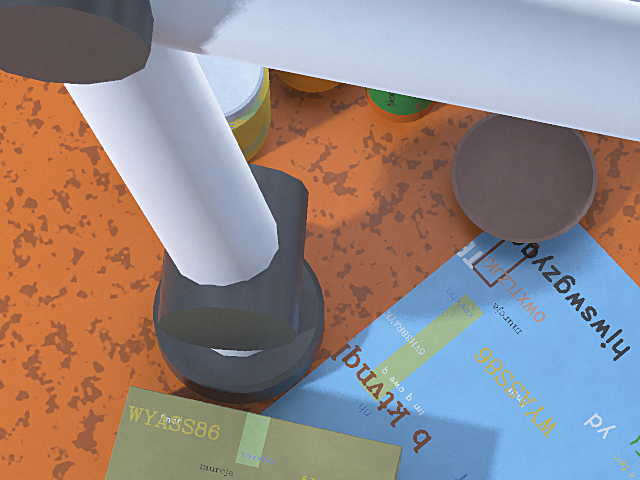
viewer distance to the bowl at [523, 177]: 6ft
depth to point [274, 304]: 5ft
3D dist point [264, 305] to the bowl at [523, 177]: 1ft
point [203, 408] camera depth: 5ft
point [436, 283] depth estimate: 6ft
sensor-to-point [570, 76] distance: 4ft
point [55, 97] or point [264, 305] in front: point [264, 305]
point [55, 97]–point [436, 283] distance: 1ft
